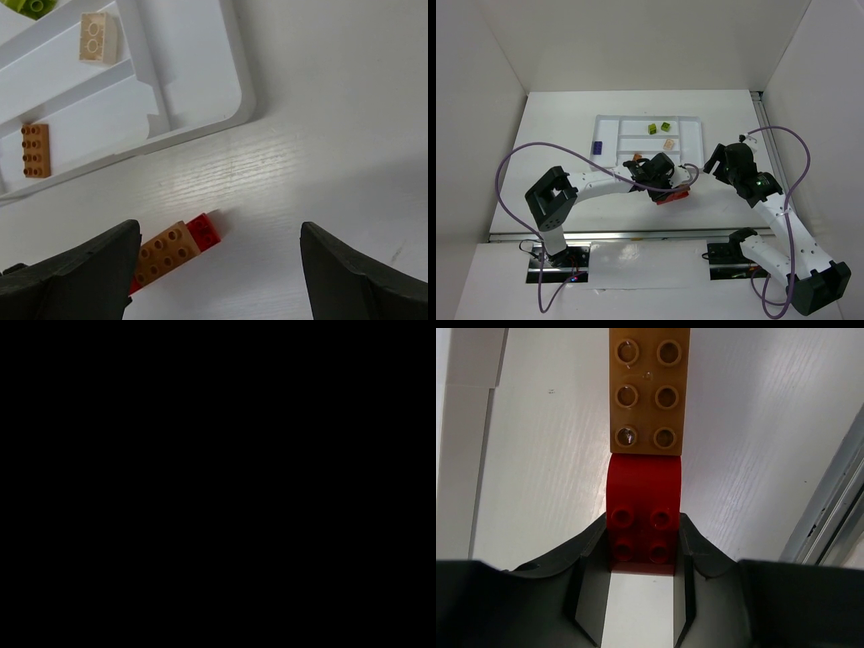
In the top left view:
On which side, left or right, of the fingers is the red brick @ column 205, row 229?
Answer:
left
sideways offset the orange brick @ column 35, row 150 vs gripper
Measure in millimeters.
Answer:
left: 226 millimetres
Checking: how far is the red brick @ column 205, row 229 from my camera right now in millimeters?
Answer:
about 302 millimetres
